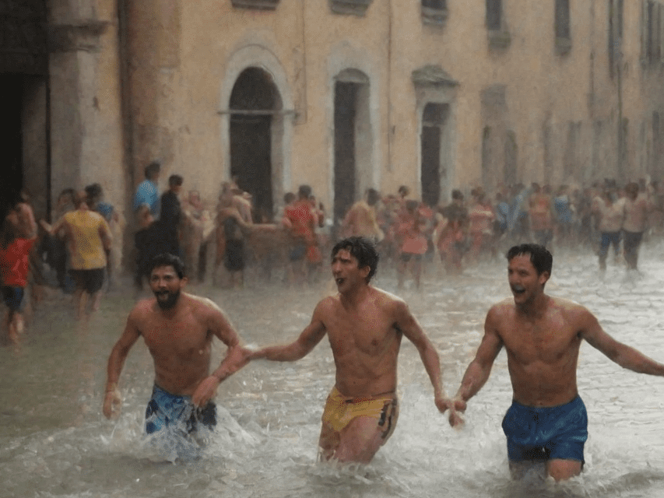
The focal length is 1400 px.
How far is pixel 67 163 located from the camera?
1814 cm

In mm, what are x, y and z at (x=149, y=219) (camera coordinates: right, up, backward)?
(-2139, 352, -16527)

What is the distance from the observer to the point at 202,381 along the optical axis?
6966 mm

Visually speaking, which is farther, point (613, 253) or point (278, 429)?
point (613, 253)

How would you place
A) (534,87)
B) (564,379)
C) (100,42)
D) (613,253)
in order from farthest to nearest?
(534,87)
(613,253)
(100,42)
(564,379)

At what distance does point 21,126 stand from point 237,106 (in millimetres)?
3918

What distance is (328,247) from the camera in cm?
2110

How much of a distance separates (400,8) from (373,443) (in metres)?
18.7

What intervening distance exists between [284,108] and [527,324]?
1572 cm

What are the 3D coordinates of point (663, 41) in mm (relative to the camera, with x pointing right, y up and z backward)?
(9781, 6120, -41232)

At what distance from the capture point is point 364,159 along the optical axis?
950 inches

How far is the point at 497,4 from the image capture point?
1111 inches

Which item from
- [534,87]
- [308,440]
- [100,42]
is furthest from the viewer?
[534,87]

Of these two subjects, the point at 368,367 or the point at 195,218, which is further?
the point at 195,218

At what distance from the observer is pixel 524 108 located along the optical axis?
29336 millimetres

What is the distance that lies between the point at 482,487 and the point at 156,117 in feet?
42.8

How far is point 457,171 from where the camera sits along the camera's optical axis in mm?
26757

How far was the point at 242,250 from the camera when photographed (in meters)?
17.8

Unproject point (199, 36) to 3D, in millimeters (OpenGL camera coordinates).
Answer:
(-1876, 3019, -19945)

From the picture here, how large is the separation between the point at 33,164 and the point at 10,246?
561cm

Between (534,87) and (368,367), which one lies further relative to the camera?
(534,87)

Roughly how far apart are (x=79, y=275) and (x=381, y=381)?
8.14 metres

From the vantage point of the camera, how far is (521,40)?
95.5 feet
